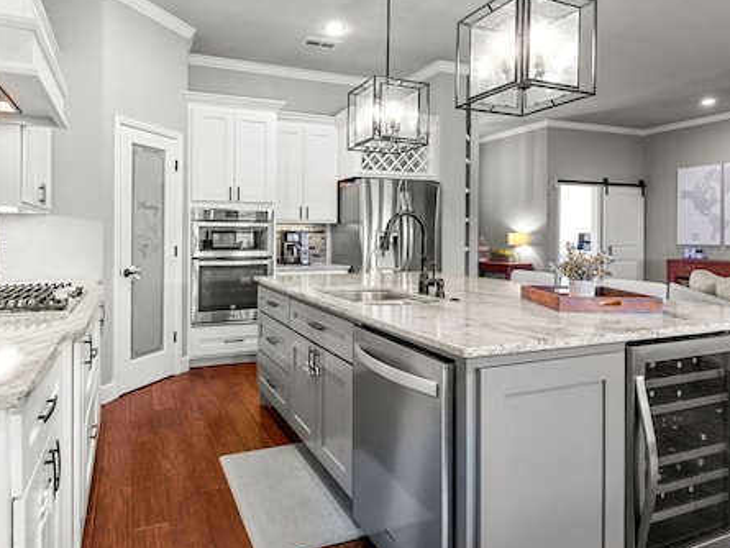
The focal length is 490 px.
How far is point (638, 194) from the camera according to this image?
851cm

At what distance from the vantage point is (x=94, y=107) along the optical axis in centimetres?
330

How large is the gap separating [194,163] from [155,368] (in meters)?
1.81

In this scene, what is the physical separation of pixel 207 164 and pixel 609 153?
673 centimetres

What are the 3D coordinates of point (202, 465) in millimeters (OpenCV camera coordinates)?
(-882, 1026, 2565)

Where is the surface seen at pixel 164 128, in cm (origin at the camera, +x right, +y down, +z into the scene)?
(-168, -122, 388)

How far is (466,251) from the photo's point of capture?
5468 millimetres

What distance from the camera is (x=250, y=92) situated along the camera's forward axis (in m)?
5.06

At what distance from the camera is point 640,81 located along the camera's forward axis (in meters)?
5.98

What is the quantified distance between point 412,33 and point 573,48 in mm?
2688

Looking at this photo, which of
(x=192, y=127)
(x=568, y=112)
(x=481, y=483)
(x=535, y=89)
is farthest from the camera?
(x=568, y=112)

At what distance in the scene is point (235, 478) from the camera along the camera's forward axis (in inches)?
96.1

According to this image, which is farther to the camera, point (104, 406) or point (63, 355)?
point (104, 406)

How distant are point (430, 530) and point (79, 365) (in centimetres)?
136

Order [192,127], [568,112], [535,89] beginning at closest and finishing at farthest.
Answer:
[535,89]
[192,127]
[568,112]

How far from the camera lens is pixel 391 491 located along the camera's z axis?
1739mm

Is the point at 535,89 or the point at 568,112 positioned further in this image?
the point at 568,112

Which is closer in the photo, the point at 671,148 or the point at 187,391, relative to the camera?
the point at 187,391

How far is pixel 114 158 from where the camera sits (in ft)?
11.2

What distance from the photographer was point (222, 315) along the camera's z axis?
435cm

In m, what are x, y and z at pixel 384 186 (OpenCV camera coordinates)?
(0.17, -0.89, 4.96)

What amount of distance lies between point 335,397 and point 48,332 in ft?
3.94

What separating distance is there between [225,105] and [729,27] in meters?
4.41
